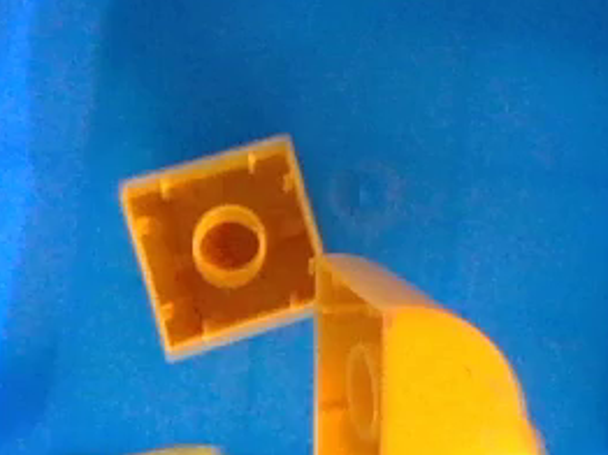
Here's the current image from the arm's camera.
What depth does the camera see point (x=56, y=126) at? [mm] Approx. 195 millimetres
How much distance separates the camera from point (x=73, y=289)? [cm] Approx. 21.5 centimetres
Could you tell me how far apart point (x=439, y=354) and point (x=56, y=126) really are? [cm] Approx. 12.9 centimetres
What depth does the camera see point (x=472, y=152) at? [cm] Approx. 21.4 centimetres
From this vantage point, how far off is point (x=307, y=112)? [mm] Approx. 214 millimetres
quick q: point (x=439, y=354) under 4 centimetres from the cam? No
